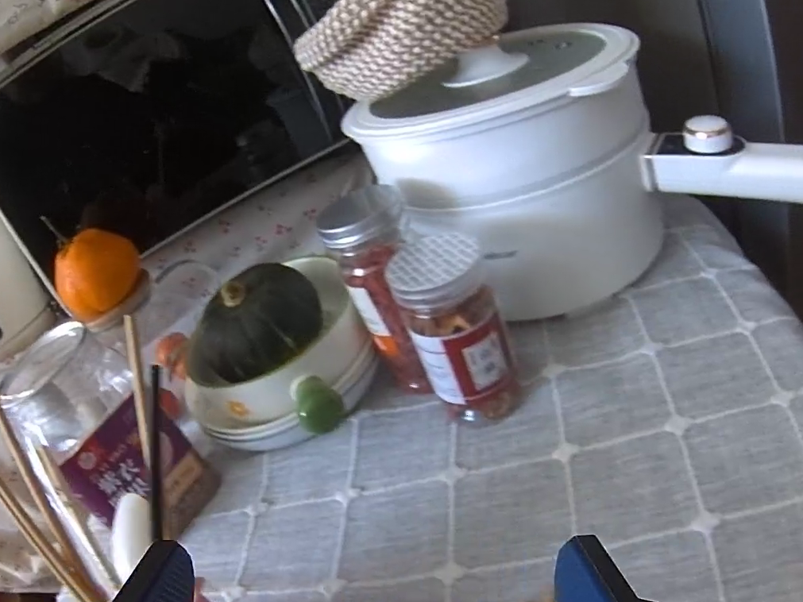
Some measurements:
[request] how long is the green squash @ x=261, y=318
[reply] 11.6 cm
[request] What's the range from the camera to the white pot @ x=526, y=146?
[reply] 33.6 cm
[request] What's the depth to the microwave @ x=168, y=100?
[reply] 50.9 cm
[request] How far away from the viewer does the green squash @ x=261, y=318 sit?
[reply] 41.7 cm
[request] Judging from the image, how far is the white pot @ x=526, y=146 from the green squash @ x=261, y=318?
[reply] 21.9 cm
